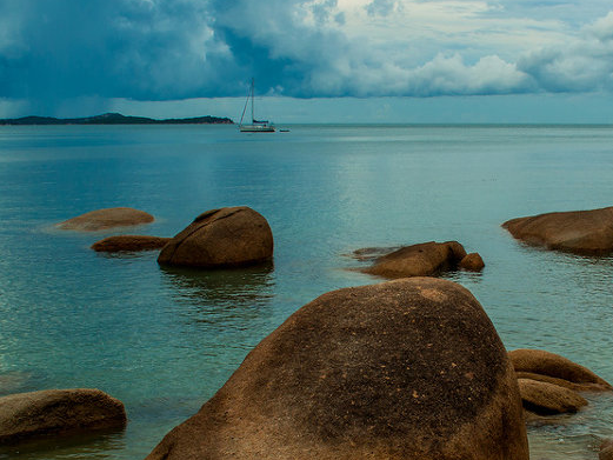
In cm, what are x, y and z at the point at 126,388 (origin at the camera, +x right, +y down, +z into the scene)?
(-275, 246, 1370)

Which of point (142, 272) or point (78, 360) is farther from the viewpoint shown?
point (142, 272)

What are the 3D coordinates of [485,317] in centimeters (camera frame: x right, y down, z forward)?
(188, 92, 907)

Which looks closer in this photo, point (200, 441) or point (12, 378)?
point (200, 441)

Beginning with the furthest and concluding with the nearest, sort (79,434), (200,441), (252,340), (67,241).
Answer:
(67,241), (252,340), (79,434), (200,441)

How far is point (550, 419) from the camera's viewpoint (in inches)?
452

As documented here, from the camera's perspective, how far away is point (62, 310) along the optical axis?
64.9 feet

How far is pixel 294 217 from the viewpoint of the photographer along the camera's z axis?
130 feet

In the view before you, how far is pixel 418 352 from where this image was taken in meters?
8.29

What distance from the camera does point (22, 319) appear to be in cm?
1875

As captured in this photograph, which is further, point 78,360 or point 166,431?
point 78,360

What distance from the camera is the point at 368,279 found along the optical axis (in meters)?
23.4

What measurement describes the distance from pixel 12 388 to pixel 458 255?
1434 cm

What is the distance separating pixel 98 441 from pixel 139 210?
101ft

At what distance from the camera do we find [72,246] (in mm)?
30197

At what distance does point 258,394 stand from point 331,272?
16.5 m

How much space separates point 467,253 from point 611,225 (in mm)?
5105

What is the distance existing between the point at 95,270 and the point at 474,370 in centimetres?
1856

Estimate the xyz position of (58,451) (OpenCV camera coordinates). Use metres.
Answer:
(-3.02, 2.72, 10.93)

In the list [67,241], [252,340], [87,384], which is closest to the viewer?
[87,384]

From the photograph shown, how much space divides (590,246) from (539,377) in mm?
16046

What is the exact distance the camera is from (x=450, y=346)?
8.41 metres

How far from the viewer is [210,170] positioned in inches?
3055
